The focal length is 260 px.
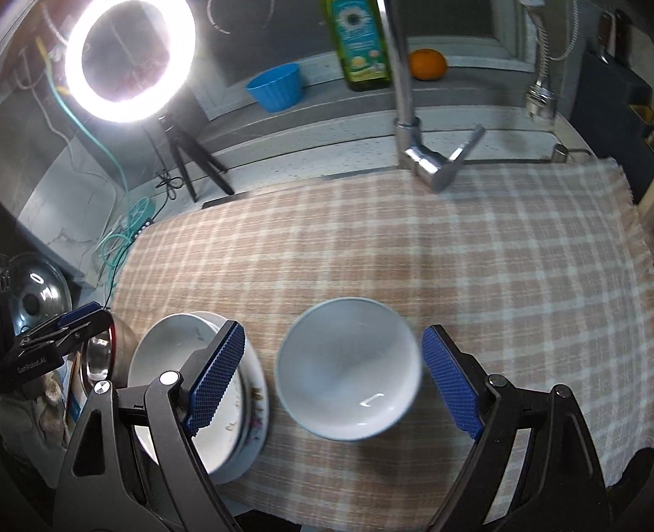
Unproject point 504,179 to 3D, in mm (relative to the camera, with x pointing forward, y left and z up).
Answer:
(273, -238, 113)

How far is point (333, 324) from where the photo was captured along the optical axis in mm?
210

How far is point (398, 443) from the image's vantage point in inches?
7.18

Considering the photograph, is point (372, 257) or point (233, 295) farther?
point (233, 295)

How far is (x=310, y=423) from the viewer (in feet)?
0.54

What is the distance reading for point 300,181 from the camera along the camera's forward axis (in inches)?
16.48

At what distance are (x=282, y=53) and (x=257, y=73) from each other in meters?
0.07

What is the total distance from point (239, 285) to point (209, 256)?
8.6cm

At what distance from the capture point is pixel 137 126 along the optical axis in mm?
415

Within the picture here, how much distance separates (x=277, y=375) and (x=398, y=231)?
0.644ft

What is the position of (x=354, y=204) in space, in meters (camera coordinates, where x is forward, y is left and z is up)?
(0.322, -0.034, 0.077)

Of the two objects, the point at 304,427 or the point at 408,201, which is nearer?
the point at 304,427

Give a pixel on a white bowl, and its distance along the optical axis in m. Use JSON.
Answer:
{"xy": [349, 369], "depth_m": 0.210}

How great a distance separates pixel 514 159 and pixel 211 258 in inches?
19.75

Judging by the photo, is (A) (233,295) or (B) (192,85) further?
(B) (192,85)

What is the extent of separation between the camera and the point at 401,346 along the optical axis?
0.594 ft

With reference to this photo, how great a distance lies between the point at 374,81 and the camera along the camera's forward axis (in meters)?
0.35

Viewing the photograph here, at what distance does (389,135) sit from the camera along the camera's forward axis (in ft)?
1.39
